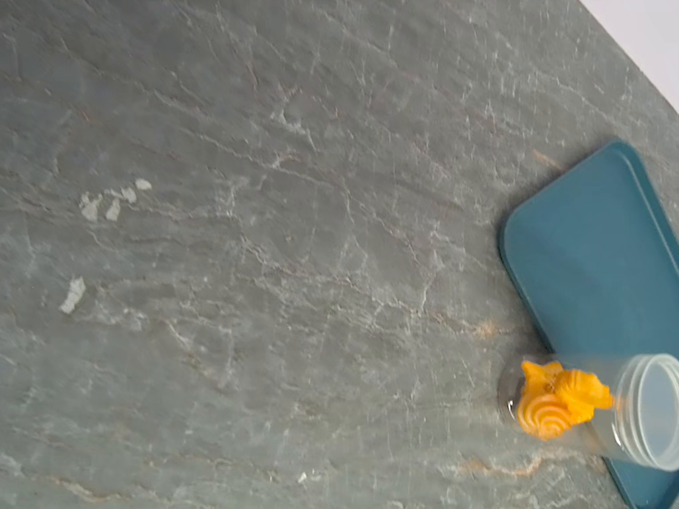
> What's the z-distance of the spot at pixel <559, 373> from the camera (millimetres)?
approx. 287 millimetres
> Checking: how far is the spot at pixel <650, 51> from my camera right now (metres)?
approx. 0.461 metres
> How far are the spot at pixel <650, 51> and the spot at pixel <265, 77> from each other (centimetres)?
approx. 42.6 centimetres
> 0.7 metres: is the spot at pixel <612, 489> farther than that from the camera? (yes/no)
no
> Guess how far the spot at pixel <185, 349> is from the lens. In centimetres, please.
approx. 27.2 centimetres
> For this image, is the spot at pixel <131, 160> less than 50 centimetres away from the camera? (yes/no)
yes
